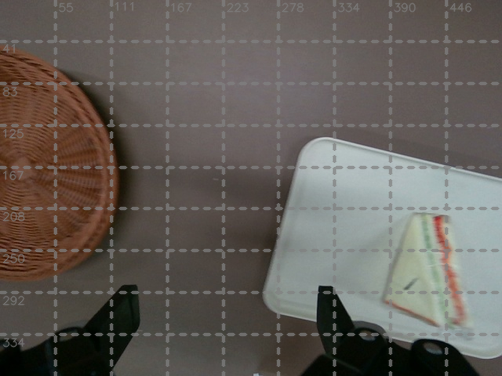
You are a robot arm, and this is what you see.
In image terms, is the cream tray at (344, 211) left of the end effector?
nope

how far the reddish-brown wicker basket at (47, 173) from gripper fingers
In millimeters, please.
374 millimeters

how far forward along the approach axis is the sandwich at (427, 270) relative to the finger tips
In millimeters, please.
197 millimeters

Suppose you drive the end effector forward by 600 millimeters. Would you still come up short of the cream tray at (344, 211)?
nope

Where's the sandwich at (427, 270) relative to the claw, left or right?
right

